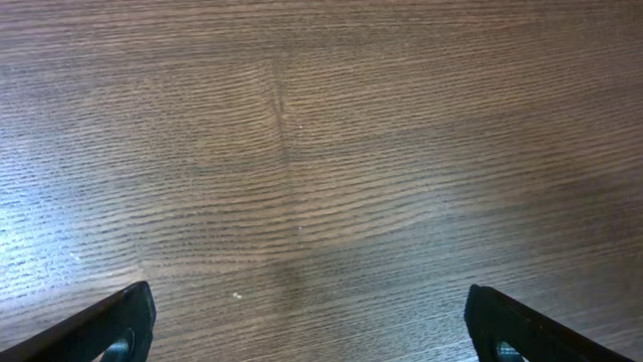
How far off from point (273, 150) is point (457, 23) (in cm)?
13.6

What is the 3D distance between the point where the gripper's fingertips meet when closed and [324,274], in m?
0.07

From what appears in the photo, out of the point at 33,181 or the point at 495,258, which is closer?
the point at 33,181

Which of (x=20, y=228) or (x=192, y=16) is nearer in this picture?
(x=20, y=228)

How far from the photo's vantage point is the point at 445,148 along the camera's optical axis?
7.31 inches

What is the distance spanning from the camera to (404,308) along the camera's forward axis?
0.564 feet

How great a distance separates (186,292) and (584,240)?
22.7cm

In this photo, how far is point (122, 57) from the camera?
0.16 m

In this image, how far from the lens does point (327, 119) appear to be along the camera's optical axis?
17.6 cm

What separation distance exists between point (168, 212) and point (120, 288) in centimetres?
4.0

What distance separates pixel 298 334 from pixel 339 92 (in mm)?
128

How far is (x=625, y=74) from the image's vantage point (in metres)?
0.21

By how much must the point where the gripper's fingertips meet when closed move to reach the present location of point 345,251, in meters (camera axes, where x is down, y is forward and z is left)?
(0.003, 0.075, -0.014)

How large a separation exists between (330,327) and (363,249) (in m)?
0.04

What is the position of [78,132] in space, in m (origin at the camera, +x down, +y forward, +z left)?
(-0.023, 0.155, 0.115)

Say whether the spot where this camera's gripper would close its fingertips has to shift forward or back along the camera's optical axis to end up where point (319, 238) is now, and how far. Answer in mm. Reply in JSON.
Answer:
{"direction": "forward", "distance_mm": 74}

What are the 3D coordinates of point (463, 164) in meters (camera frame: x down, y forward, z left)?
(-0.009, 0.187, -0.083)

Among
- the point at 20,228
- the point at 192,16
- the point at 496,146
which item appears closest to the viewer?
the point at 20,228

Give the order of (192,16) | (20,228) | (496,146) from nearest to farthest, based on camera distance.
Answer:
(20,228), (192,16), (496,146)

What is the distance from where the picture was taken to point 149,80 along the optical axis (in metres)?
0.16

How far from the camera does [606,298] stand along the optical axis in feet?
0.63

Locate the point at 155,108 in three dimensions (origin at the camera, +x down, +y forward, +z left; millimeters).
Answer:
(-36, 162, 82)

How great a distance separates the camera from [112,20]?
16.3 centimetres

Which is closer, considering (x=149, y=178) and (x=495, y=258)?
(x=149, y=178)

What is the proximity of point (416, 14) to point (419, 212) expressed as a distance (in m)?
0.12

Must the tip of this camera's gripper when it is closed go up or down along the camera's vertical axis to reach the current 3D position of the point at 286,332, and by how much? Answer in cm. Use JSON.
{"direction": "down", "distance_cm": 4.1}

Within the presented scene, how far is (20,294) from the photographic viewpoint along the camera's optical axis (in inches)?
5.68
